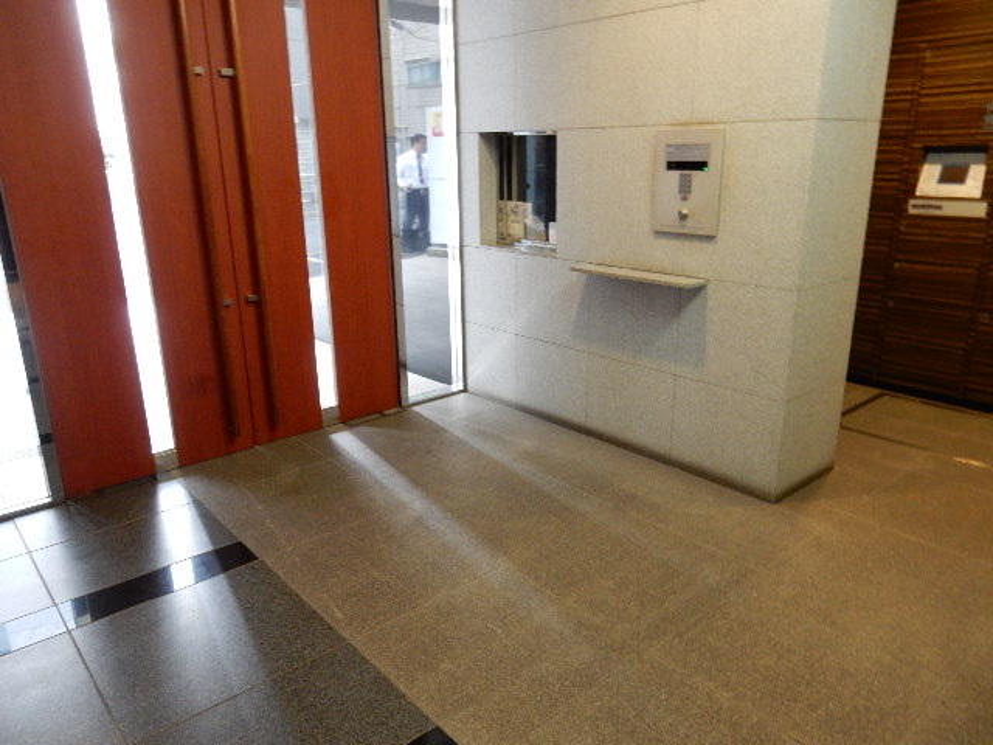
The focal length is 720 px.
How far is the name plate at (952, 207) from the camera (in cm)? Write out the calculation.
Edge pixels: (907, 207), (987, 209)
Physical size ~ 41.7 cm
Apparent size = sqrt((987 - 907)**2 + (209 - 207)**2) = 80 px
Depth = focal length * physical size / apparent size = 720 * 41.7 / 80 = 375.3 cm
